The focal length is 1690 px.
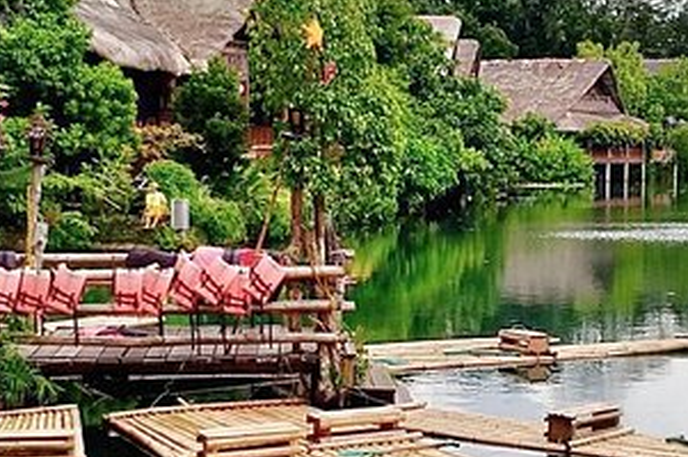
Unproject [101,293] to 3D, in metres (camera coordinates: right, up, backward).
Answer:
(-2.66, -0.72, -18.70)

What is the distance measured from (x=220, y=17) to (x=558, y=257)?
7.77 metres

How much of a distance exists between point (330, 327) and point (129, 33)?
14.9 m

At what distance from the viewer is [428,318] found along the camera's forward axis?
871 inches

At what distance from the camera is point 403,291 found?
82.8 feet

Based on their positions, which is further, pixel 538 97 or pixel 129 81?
pixel 538 97

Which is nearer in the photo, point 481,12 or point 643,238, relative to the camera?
point 643,238

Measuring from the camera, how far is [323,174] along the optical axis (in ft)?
49.1

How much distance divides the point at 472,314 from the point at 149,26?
10838 millimetres

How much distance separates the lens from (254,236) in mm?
26379

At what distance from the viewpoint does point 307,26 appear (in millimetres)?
15373

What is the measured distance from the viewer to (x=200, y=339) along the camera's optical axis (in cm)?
1440

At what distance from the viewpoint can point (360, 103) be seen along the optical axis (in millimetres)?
15645

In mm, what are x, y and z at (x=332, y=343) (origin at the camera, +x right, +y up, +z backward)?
(-94, -953, -13915)

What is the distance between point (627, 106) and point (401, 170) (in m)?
29.4

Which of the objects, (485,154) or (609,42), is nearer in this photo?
(485,154)

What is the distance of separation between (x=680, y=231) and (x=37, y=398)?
2616 cm

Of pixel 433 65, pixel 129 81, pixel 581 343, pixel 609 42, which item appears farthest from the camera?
pixel 609 42

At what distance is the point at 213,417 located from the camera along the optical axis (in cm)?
1363

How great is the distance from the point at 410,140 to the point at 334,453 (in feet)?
82.6

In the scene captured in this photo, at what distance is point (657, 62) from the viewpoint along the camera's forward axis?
71157 mm

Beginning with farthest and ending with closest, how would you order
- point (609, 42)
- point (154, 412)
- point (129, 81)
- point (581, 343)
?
point (609, 42), point (129, 81), point (581, 343), point (154, 412)

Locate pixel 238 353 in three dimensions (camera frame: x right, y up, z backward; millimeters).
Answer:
(-874, -1039, -14082)
